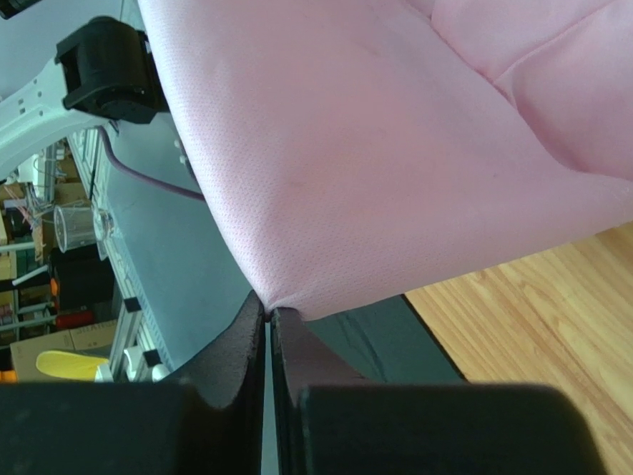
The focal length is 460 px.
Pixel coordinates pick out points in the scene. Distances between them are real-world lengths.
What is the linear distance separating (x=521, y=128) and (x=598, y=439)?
0.167 m

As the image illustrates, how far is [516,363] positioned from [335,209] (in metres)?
0.196

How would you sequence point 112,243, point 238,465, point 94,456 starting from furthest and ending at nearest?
point 112,243 → point 238,465 → point 94,456

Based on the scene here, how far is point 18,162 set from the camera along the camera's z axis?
0.488 m

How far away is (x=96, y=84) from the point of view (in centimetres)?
38.9

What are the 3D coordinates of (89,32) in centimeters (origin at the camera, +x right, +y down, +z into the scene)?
(-20.7, -18.7, 39.9)

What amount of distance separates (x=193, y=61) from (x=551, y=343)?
0.765 ft

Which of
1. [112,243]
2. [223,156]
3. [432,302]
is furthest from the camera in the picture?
[112,243]

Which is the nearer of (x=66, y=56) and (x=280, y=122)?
(x=280, y=122)

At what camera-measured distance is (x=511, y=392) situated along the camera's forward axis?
0.034 meters

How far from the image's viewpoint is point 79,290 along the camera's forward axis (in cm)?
372.7

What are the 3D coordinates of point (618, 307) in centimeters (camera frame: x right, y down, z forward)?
(14.4, 3.3, 23.4)

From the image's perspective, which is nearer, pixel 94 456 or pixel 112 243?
pixel 94 456

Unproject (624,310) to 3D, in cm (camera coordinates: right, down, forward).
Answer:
(14.5, 3.4, 23.2)

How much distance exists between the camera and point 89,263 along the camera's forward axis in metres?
3.692

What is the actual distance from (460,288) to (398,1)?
0.570ft

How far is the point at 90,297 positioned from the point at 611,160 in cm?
421.7

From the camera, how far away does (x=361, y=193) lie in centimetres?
14.5

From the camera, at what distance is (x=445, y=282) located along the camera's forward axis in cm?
30.9

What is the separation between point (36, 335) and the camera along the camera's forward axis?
4.086 metres

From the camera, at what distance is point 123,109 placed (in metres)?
0.418

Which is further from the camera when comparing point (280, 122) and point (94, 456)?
point (280, 122)

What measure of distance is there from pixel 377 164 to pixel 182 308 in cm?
55.5
